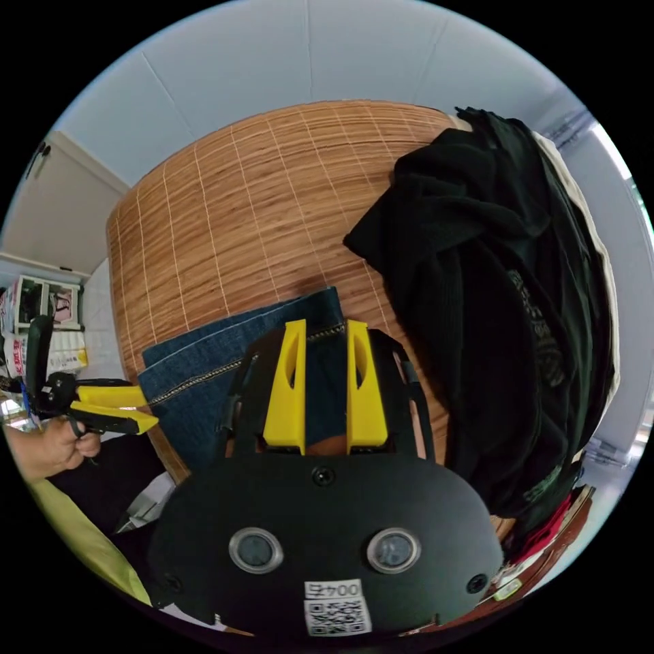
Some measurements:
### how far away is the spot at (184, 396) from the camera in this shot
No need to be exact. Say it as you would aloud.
eighteen centimetres

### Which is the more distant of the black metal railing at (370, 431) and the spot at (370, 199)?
no black metal railing in this image

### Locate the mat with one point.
(238, 218)

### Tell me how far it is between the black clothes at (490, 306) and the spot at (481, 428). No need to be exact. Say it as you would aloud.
thirteen centimetres

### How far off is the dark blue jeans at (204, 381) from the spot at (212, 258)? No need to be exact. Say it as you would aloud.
fourteen centimetres

